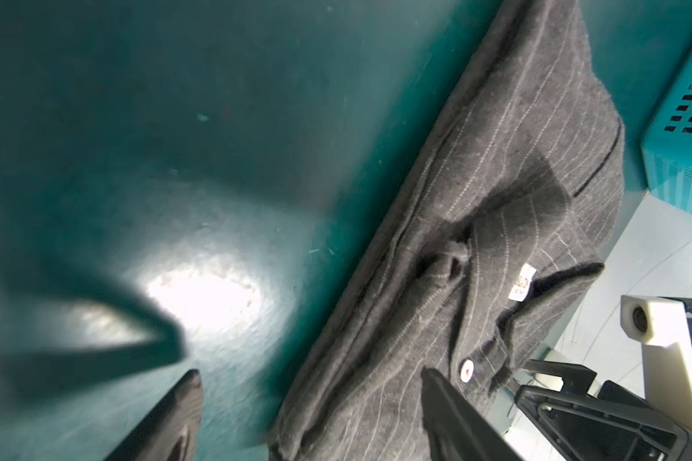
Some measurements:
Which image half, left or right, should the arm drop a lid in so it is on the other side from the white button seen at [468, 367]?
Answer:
left
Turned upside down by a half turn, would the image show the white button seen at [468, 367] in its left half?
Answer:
yes
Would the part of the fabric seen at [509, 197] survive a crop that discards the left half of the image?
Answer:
yes
